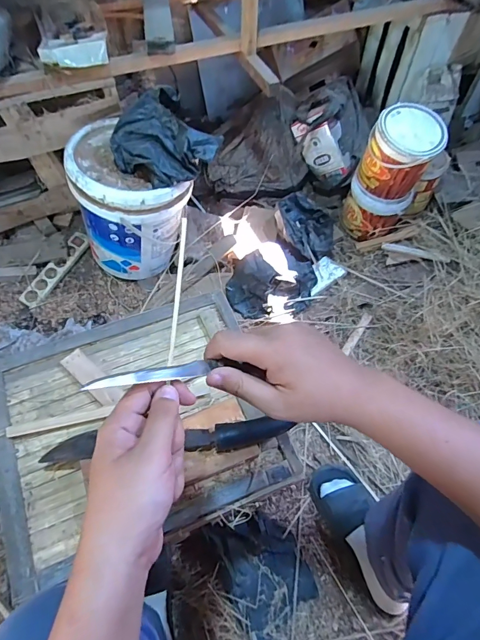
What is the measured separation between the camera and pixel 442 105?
135.7cm

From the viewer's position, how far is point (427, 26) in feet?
4.038

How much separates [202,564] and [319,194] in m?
1.195

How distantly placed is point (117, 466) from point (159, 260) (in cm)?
93.4

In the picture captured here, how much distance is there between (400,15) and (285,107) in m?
0.457

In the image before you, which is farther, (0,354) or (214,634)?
(0,354)

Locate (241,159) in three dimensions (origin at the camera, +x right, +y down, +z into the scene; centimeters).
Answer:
(0.4, -55.9, 134.3)

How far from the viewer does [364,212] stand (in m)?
1.208

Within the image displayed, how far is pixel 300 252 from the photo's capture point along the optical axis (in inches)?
45.42

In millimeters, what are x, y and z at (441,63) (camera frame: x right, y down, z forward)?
(670, -857, 1311)

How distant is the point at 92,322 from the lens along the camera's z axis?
101.8 cm

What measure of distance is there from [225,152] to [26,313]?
0.843 m

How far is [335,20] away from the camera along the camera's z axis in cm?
130.9

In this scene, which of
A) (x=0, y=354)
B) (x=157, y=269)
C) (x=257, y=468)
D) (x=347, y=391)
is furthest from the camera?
(x=157, y=269)

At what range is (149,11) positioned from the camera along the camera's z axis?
3.198 feet

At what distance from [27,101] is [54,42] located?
0.634 ft

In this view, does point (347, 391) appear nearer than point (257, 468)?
Yes

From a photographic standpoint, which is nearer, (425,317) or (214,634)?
(214,634)

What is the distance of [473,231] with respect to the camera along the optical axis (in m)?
1.200

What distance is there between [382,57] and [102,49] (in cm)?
102.1

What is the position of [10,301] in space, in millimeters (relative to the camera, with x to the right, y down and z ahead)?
(-655, -53, 1081)

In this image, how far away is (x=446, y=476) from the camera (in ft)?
1.075

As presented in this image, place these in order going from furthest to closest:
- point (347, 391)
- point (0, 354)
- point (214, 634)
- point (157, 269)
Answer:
point (157, 269)
point (0, 354)
point (214, 634)
point (347, 391)
